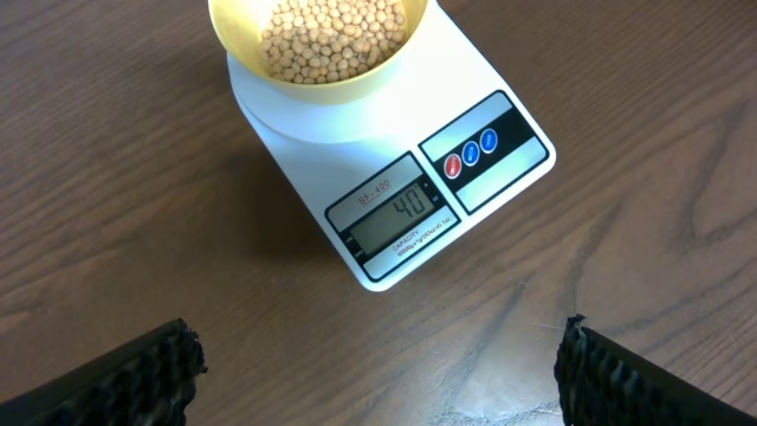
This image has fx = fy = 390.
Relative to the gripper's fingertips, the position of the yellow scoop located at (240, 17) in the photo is higher.
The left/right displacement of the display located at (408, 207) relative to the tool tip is 1.7 cm to the right.
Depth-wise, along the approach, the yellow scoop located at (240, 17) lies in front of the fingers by 16.8 cm.
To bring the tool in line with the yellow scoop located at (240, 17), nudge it left.
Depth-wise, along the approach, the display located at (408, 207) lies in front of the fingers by 14.7 cm.
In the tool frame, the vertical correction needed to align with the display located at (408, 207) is 3.0 cm down.
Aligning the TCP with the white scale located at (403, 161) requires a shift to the right.
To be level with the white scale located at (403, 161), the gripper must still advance 16.2 cm.
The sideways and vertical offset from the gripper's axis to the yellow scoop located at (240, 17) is 7.8 cm to the left and 7.7 cm up.
